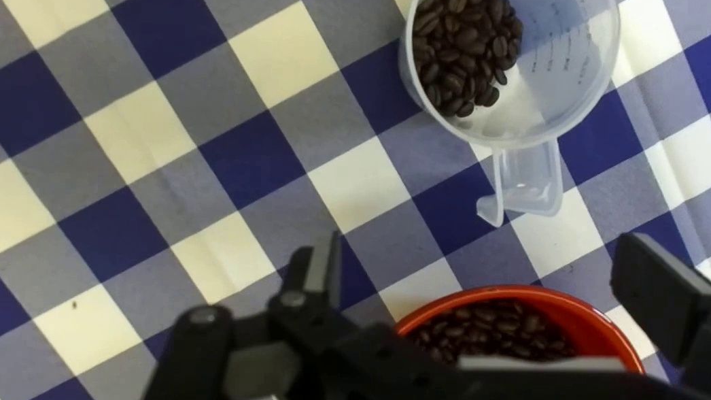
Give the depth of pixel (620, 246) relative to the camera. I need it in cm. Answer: 15.2
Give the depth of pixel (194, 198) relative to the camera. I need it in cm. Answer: 27.2
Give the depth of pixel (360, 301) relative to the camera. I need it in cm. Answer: 28.7
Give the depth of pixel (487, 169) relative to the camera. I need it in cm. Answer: 27.8
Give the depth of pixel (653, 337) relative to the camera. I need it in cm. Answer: 13.4
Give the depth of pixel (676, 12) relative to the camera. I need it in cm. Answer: 26.8
